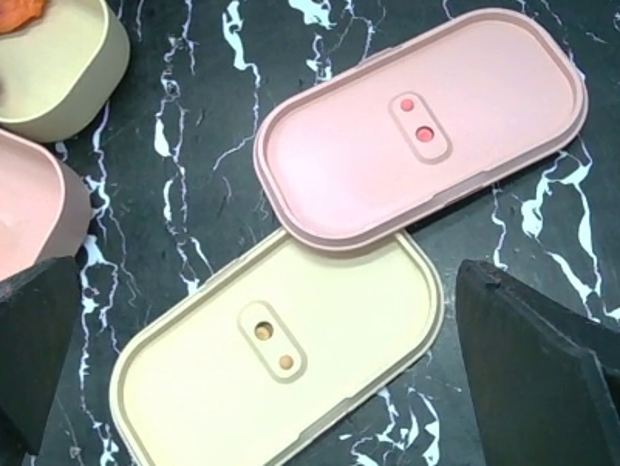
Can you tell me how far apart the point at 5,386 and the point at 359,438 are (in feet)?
0.872

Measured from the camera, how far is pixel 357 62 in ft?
1.341

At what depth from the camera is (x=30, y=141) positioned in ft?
1.369

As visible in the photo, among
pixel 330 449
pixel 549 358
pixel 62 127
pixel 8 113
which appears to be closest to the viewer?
pixel 549 358

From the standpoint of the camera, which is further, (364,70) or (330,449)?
(364,70)

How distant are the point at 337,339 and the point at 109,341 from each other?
0.134 meters

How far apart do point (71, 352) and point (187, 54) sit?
198 mm

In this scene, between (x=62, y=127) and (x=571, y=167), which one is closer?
(x=571, y=167)

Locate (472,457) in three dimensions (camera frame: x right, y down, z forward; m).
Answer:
(0.081, 0.112, 0.343)

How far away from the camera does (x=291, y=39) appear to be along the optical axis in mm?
421

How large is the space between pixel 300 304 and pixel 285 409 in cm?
5.6

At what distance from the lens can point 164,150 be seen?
416mm

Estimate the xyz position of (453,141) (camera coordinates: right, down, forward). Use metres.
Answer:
(0.080, -0.051, 0.375)

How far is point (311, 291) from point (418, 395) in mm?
78

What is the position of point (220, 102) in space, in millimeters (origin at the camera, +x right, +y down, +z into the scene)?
(-57, -82, 418)

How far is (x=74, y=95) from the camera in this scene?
1.292ft

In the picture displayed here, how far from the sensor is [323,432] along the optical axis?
35.7 centimetres

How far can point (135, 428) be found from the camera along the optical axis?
368 mm

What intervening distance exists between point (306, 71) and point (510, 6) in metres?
0.130

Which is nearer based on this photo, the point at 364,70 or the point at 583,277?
the point at 583,277

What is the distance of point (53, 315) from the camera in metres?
0.134

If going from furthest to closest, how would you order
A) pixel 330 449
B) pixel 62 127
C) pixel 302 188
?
pixel 62 127, pixel 302 188, pixel 330 449

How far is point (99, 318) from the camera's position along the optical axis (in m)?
0.395
